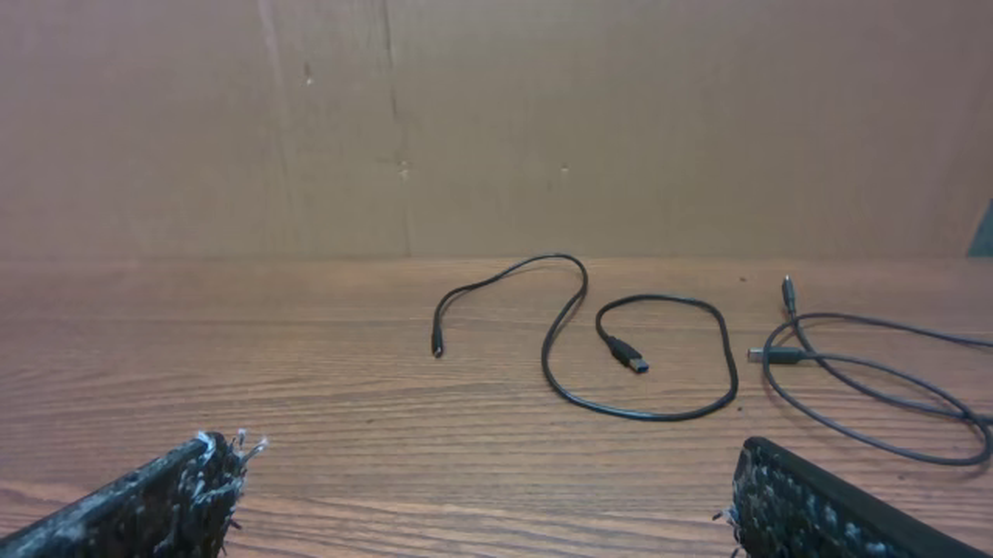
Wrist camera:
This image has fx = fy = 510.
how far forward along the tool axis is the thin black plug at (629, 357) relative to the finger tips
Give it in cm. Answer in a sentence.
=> Looking down the gripper's axis, the fingertips are behind the thin black plug at (629, 357) by 28.2 cm.
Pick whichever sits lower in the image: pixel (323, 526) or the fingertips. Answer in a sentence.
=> Pixel (323, 526) is lower in the image.
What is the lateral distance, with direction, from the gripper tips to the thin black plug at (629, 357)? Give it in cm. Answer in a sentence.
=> The left-right offset of the thin black plug at (629, 357) with respect to the end effector is 11.1 cm right.
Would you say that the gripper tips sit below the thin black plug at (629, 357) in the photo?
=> Yes.
